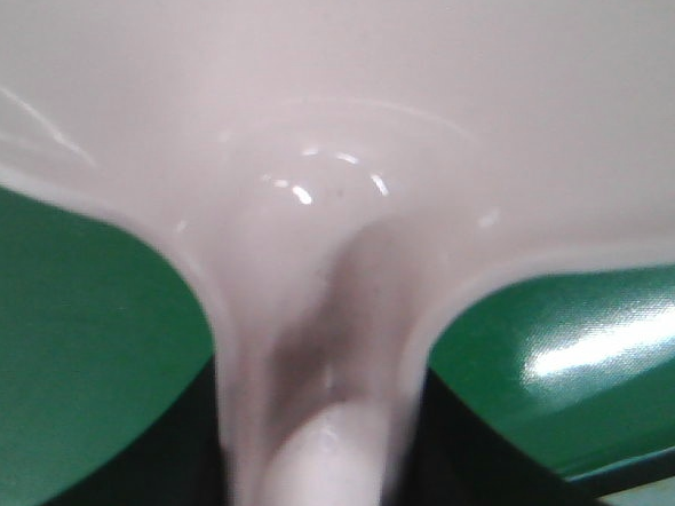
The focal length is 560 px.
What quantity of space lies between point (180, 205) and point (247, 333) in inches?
1.70

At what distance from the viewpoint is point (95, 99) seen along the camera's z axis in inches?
4.69

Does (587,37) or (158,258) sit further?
(158,258)

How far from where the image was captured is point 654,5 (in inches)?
4.17

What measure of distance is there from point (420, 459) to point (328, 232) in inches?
1.96

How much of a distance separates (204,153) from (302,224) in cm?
2.6

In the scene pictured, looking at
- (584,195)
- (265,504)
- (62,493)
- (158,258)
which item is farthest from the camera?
(158,258)

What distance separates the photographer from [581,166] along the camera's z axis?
120 mm

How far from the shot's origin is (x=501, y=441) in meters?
0.079

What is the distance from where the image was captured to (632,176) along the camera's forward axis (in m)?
0.119

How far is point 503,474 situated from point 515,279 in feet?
0.331

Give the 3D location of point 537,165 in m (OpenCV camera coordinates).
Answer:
(0.041, -0.018, 0.120)

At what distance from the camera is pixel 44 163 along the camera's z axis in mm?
158

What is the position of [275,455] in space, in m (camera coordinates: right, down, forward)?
(-0.011, 0.035, 0.099)

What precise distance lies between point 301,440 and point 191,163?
0.063 metres

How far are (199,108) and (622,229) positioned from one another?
9.9cm

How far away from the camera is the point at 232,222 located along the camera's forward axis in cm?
13.6

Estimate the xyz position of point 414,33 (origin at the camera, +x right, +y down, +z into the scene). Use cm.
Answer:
(1.5, -4.3, 11.1)

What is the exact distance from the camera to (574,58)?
11.3 cm

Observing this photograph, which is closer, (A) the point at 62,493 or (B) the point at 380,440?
(A) the point at 62,493

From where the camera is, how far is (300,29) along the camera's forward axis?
11.1 cm

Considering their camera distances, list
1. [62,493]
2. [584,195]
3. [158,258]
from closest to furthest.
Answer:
[62,493], [584,195], [158,258]
